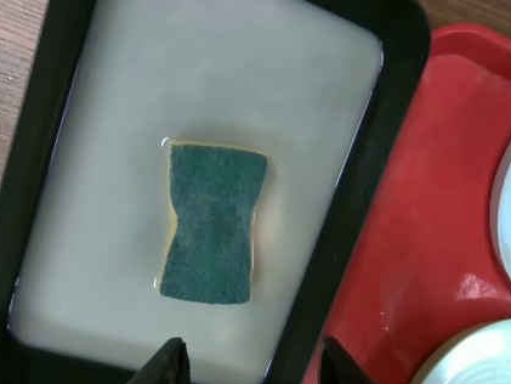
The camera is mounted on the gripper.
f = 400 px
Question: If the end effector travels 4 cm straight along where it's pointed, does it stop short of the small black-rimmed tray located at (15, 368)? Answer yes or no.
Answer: yes

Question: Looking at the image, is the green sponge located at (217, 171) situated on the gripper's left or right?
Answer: left

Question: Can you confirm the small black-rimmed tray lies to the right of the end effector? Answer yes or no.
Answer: no

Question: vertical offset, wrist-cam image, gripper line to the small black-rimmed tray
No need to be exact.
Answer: down: 10 cm

